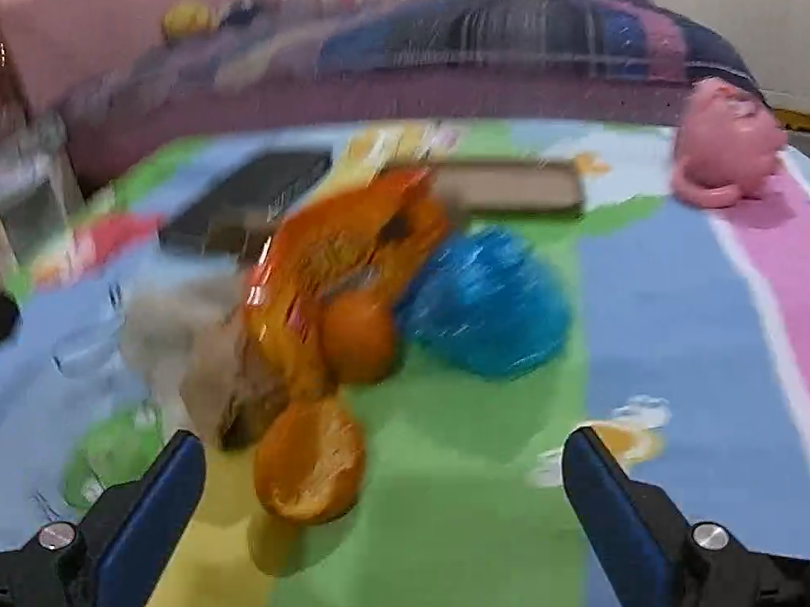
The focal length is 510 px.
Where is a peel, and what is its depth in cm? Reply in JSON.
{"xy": [308, 463], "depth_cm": 15.3}
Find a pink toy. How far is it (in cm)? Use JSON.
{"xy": [728, 146], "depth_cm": 27.3}
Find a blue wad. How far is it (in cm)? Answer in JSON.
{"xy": [487, 303], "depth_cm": 18.3}
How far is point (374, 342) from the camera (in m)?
0.191
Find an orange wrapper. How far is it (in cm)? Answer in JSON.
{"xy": [346, 254], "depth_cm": 21.0}
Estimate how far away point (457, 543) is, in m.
0.145
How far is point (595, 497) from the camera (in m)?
0.089
